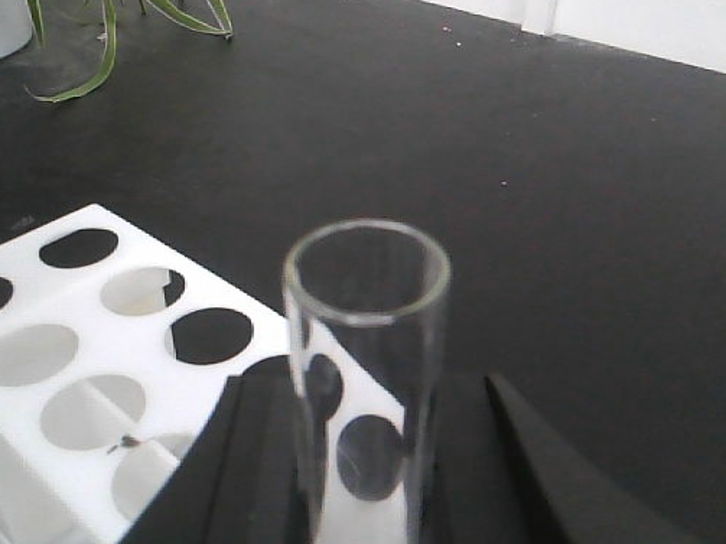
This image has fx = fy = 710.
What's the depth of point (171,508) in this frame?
about 8.6 centimetres
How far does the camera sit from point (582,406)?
about 31.9 centimetres
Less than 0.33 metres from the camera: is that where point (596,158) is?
no
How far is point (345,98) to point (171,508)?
about 51.8 centimetres
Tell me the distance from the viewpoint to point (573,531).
about 7.5 centimetres
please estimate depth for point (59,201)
about 44.4 centimetres
